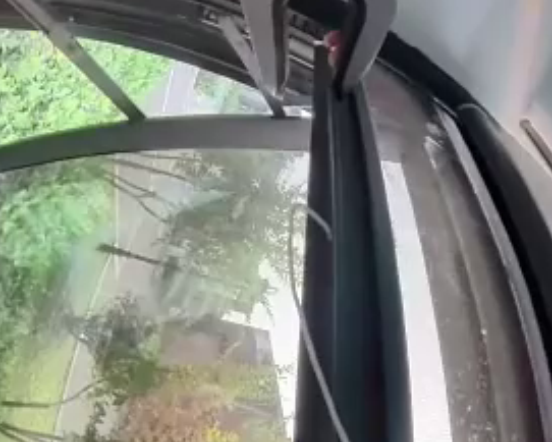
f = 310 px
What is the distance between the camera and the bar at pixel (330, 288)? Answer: ~0.121 m
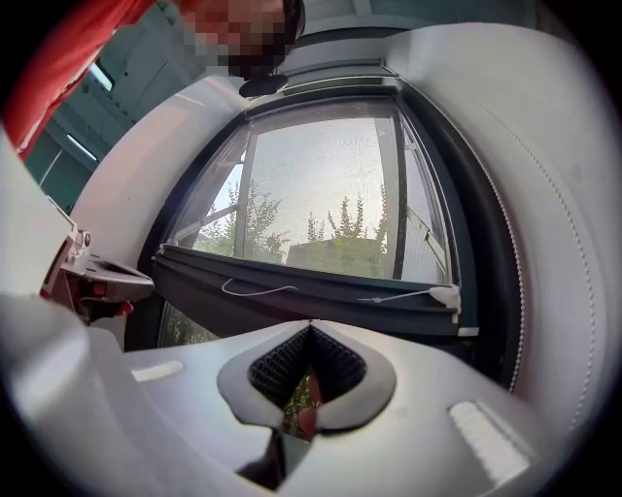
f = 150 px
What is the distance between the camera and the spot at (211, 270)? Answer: ~0.222 m
